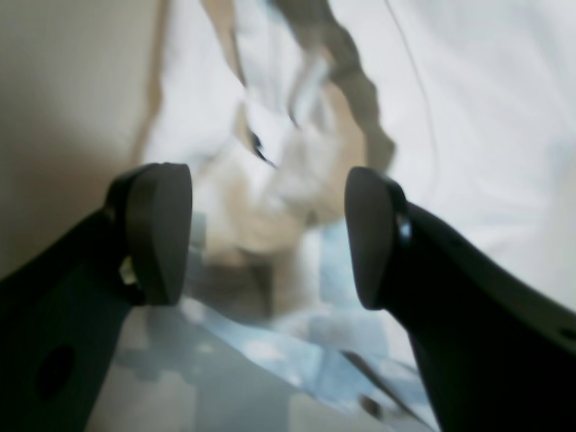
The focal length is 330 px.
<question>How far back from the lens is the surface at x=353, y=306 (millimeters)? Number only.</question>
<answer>215</answer>
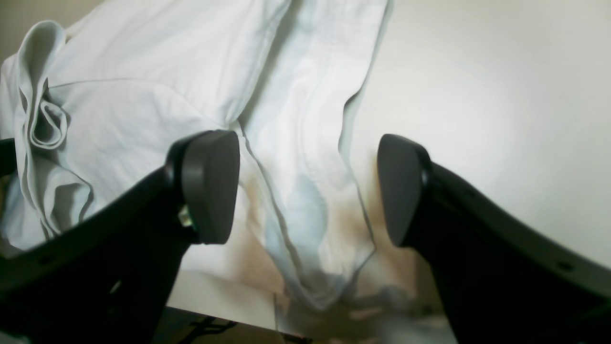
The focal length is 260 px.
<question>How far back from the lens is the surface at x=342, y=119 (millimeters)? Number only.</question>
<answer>165</answer>
